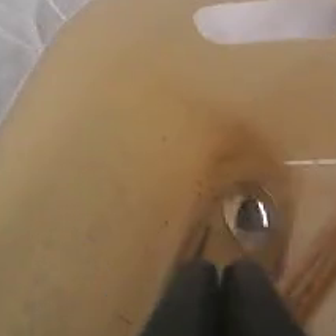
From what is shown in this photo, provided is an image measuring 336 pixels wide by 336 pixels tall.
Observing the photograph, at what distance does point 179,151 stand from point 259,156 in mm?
48

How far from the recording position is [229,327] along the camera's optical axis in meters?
0.098

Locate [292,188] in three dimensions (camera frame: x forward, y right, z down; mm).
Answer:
(433, 70, 11)

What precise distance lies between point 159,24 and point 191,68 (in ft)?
0.119

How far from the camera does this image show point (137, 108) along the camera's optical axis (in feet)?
1.350

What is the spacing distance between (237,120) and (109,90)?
0.285 ft

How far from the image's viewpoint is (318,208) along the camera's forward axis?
0.419 m

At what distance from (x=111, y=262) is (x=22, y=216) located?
0.225ft

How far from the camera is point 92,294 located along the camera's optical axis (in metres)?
0.400

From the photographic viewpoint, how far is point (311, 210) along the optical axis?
1.378 ft

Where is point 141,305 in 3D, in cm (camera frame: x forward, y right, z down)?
(43.1, -1.4, 7.4)

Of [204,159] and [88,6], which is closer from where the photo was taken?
[88,6]

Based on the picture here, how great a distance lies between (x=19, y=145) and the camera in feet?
1.159

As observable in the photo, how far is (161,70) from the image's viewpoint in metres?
0.410

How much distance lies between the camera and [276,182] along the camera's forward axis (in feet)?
1.446
